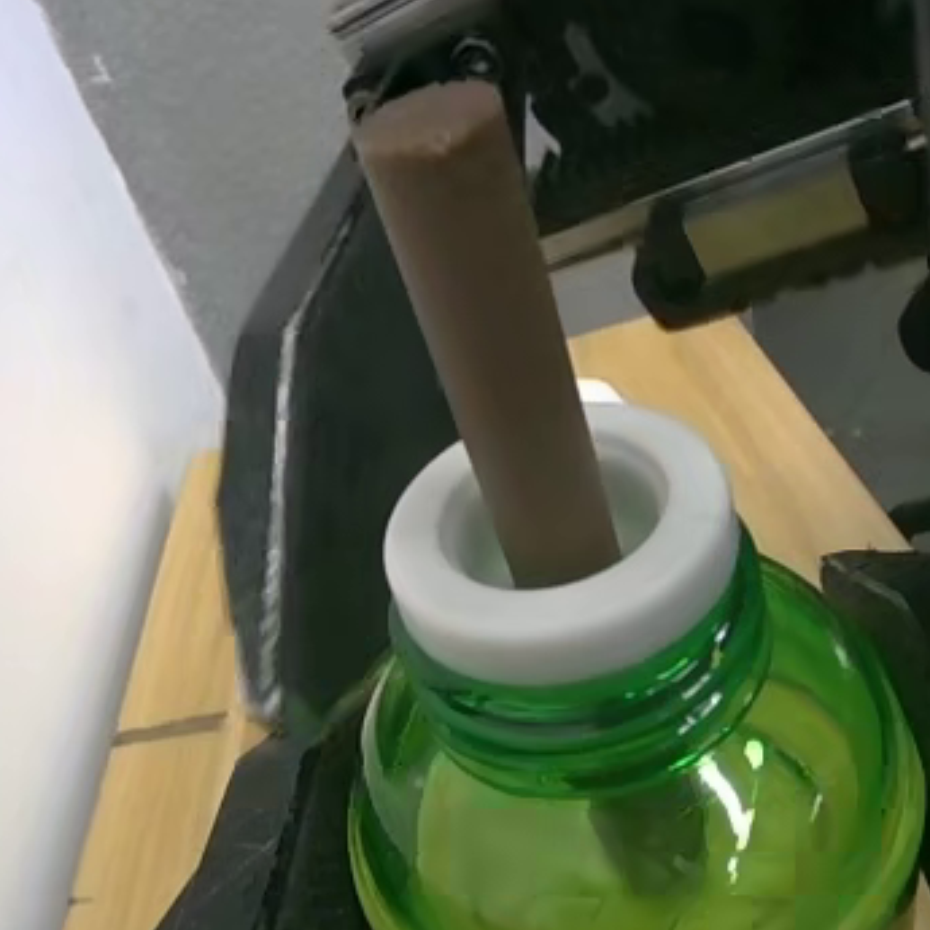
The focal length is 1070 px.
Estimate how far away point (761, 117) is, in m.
0.111
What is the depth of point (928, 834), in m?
0.075
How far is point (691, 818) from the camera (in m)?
0.070
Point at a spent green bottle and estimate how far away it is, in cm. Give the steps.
Pixel: (640, 801)
Endpoints: (362, 736), (922, 800)
Size in the image = sqrt((922 - 362)**2 + (800 - 736)**2) = 564 px
Real size ~ 4.0 cm
Depth = focal length * real size / size in the image = 1070 * 4.0 / 564 = 7.6 cm
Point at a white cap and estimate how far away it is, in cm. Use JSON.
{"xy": [491, 632], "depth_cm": 6.2}
